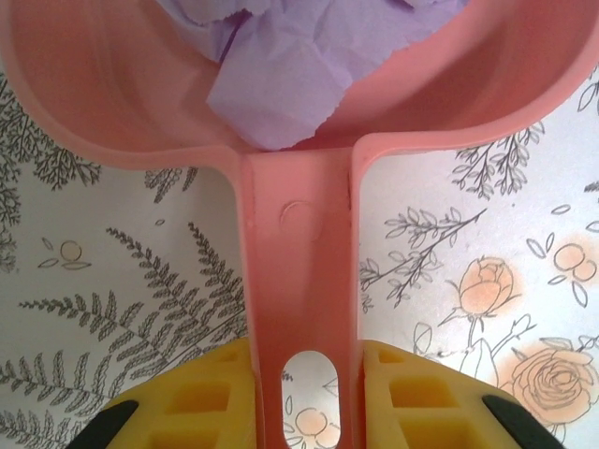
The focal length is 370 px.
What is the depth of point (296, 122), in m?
0.10
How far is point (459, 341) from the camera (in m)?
0.12
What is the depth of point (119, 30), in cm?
10.5
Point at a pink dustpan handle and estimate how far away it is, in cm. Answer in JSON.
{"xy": [298, 205], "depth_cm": 7.4}
